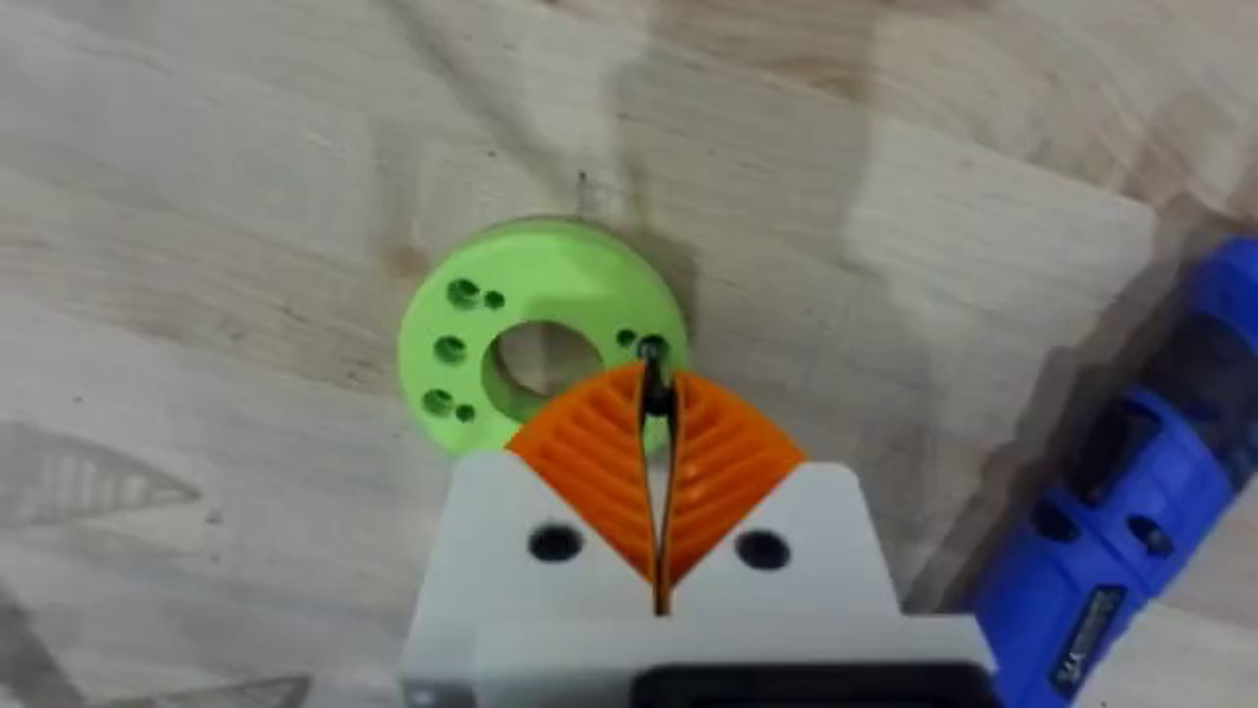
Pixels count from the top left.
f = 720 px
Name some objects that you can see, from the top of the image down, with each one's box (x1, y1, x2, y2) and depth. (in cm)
green plastic ring: [399, 218, 690, 452]; 20.9 cm
blue power tool: [969, 238, 1258, 708]; 22.3 cm

